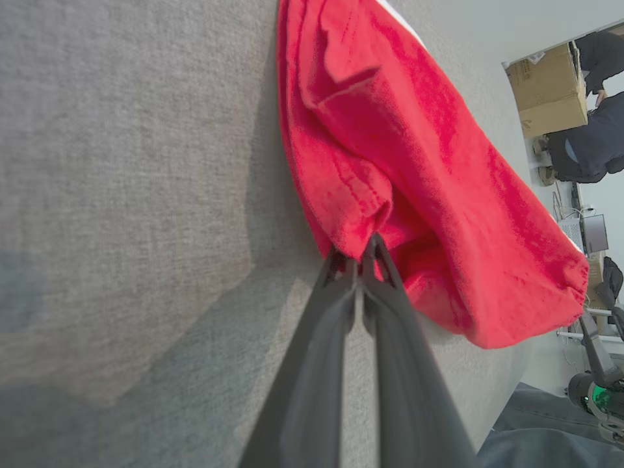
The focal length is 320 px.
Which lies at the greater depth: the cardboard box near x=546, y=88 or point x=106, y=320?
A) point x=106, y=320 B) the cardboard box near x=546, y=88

B) the cardboard box near x=546, y=88

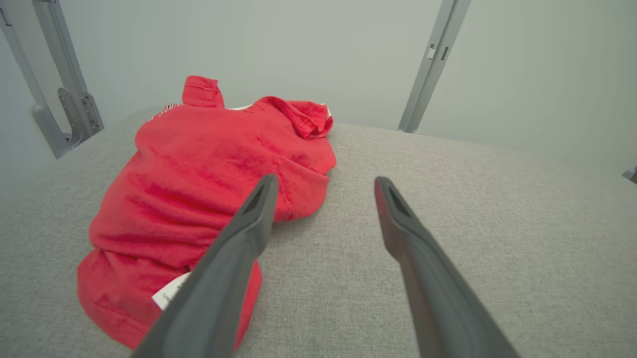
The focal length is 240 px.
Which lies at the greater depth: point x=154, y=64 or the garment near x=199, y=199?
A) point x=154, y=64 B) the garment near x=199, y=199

A) point x=154, y=64

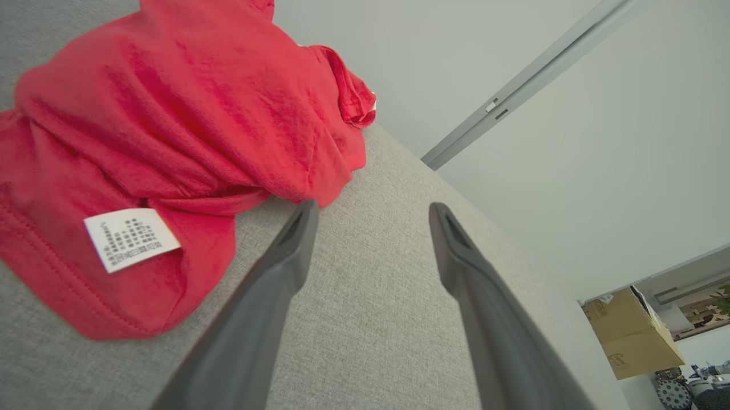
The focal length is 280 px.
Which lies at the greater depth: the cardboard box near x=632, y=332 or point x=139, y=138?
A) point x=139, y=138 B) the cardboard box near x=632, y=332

B) the cardboard box near x=632, y=332

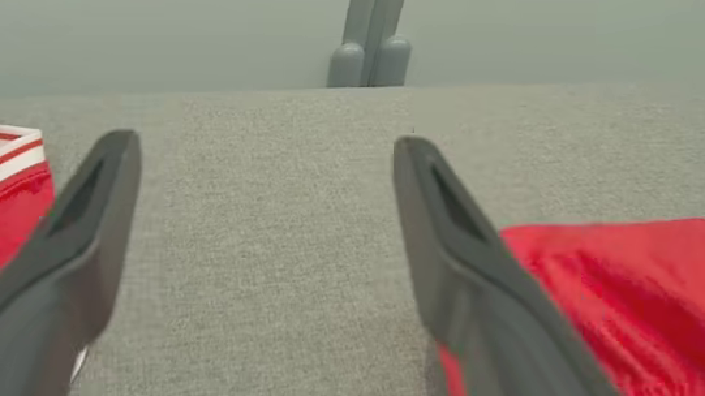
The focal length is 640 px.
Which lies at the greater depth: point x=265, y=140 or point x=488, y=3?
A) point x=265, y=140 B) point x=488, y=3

B) point x=488, y=3

